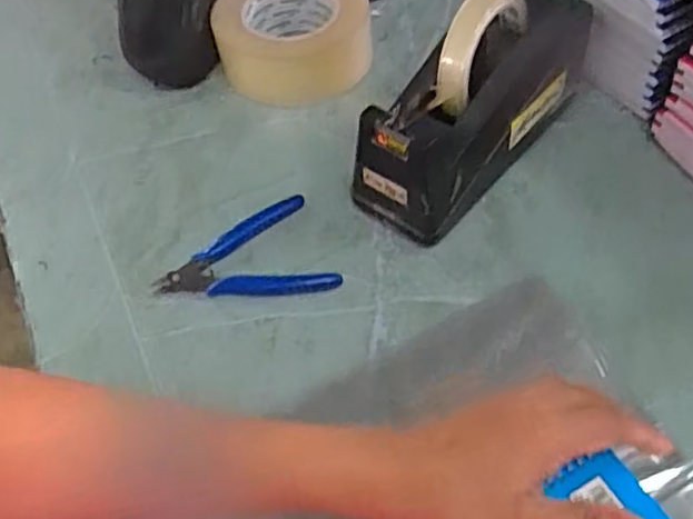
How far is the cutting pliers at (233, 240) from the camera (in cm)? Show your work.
Edge pixels: (157, 280), (297, 212)
Physical size across the line of sight ≈ 11.0 cm
Size in pixels = √((297 − 157)² + (280 − 212)²) = 156 px
Focal length ≈ 720 px
Depth = focal length × physical size / size in pixels = 720 × 11.0 / 156 = 50.8 cm
